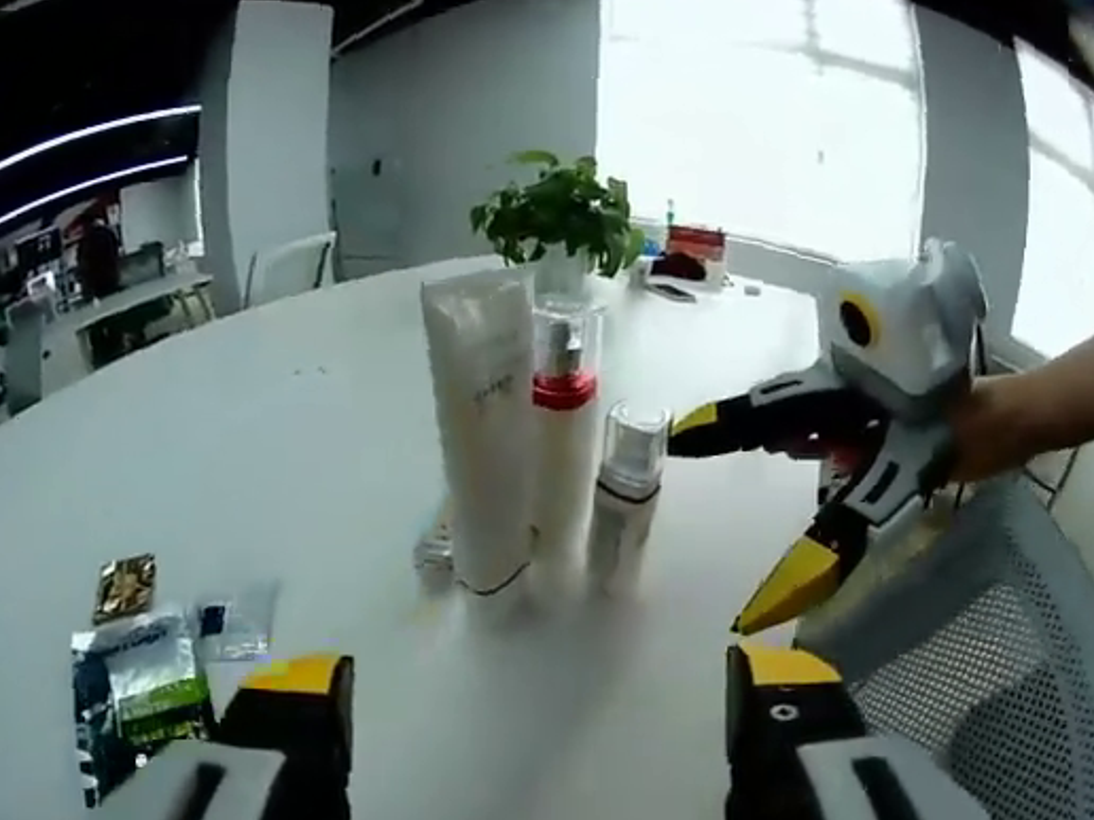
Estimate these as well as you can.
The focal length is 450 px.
- If a radar at the camera scanned the scene, which of the potted plant or the white tube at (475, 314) would give the shorter echo delay?
= the white tube
- Under the convention that brightness falls off with distance from the lens in a depth image, which object shows up more dimly, the small bottle at (637, 435) or the potted plant?
= the potted plant
- In top-left-origin pixel coordinates, is the y of the small bottle at (637, 435) minus the y of the potted plant negative or positive?
= positive
